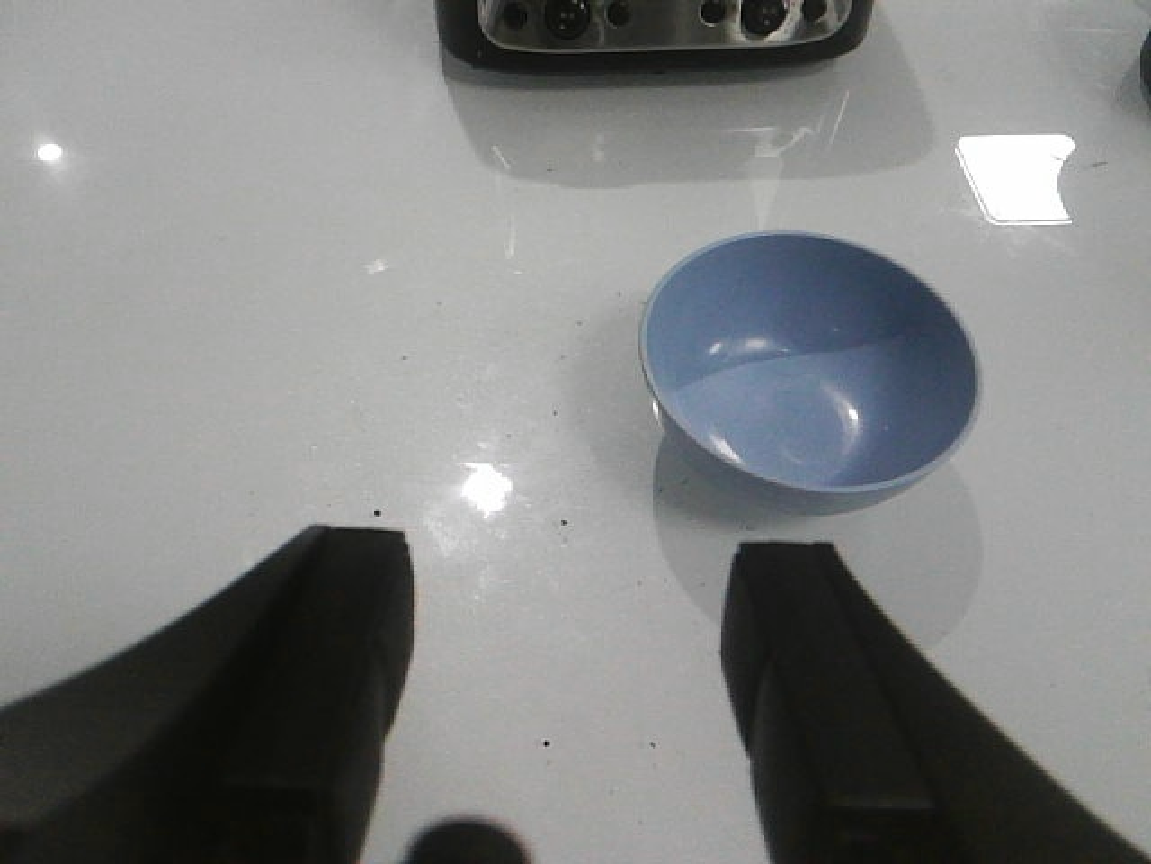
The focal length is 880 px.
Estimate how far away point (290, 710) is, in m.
0.08
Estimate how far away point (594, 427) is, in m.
0.40
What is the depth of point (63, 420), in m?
0.40
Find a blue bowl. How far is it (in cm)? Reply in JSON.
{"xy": [804, 364], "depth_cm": 41.2}
